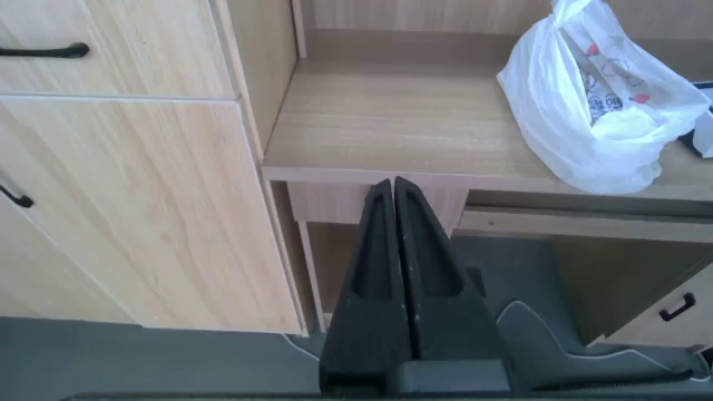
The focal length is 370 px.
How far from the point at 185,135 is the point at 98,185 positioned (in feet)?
0.630

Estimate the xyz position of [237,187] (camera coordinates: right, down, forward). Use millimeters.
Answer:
(-177, -36, 552)

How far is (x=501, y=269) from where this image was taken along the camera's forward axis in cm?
116.3

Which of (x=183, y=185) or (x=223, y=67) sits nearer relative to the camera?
(x=223, y=67)

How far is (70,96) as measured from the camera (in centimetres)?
44.9

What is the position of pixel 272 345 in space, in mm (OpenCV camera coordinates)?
(-224, 356, 990)

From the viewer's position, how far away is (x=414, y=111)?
61.0 centimetres

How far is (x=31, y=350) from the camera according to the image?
0.964 meters

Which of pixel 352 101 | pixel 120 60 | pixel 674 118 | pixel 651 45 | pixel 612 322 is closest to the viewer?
pixel 120 60

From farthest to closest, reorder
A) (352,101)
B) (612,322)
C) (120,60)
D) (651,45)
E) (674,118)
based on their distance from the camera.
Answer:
(612,322) > (651,45) > (352,101) > (674,118) > (120,60)

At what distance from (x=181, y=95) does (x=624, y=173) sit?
1.841ft

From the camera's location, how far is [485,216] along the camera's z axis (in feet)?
1.976

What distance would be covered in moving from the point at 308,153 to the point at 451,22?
0.467m

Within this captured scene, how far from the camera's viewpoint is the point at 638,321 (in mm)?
873

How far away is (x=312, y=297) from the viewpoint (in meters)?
0.930

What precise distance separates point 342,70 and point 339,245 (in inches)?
19.82

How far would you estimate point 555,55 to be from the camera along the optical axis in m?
0.511

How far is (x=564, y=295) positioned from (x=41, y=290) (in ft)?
4.411

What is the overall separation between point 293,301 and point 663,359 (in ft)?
3.331

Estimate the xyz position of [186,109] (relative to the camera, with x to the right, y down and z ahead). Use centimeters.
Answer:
(-20.9, -12.6, 45.5)

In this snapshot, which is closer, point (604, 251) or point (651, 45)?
point (651, 45)

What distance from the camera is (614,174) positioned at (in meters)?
0.475

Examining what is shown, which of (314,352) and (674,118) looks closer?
(674,118)
